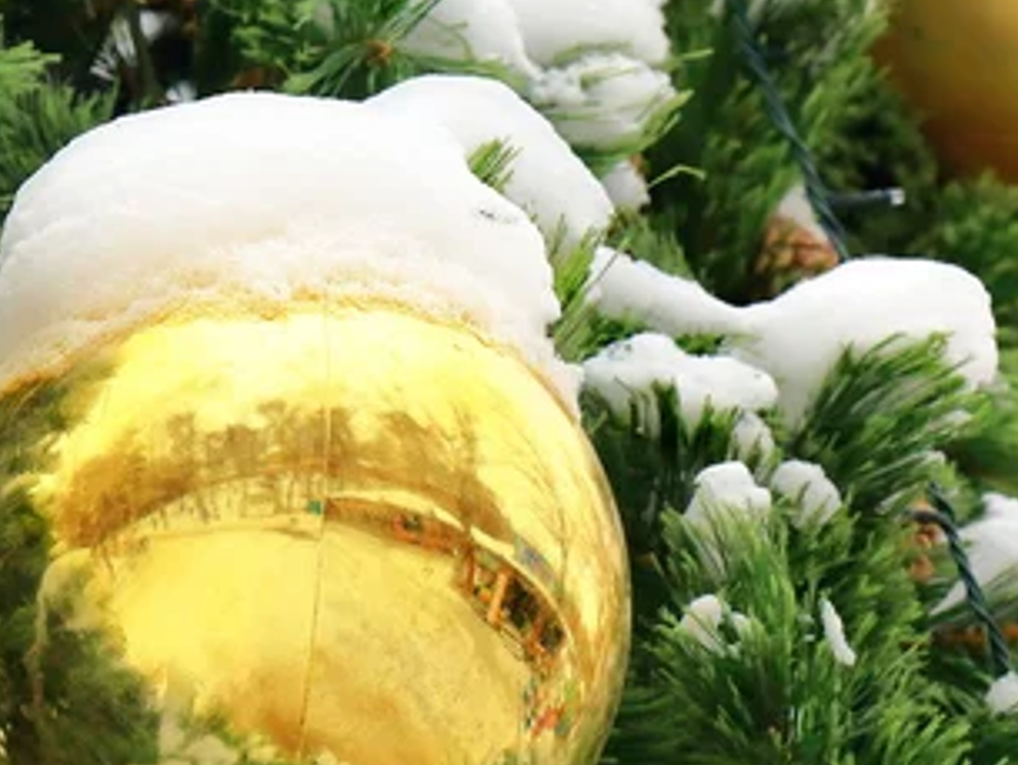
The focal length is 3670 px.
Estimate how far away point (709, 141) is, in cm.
142.1
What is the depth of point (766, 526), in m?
1.177
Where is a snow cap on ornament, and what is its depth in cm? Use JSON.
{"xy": [258, 235], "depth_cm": 105.7}
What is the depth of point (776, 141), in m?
1.420
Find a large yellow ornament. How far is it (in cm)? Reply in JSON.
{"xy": [275, 623], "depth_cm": 100.9}
